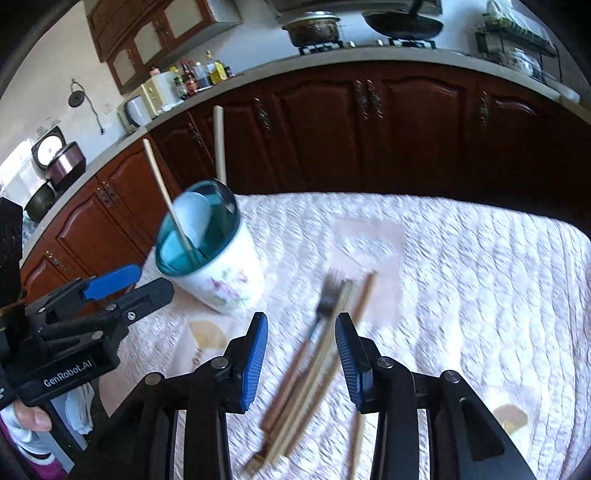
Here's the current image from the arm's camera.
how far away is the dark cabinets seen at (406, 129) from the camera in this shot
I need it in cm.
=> 64.1 centimetres
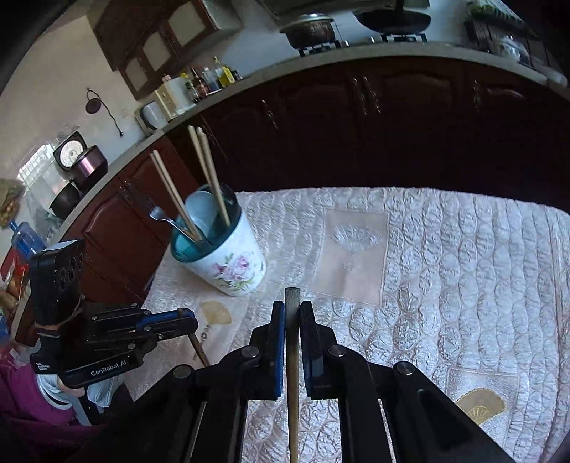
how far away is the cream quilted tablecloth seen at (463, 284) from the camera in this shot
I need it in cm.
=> 20.9 centimetres
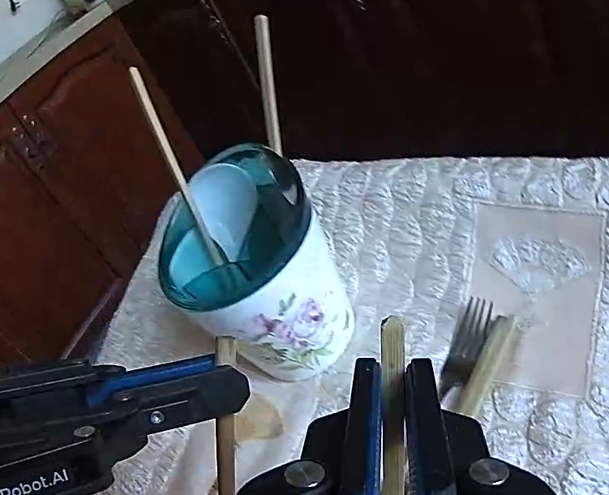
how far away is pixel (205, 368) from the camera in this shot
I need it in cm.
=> 19.1 centimetres
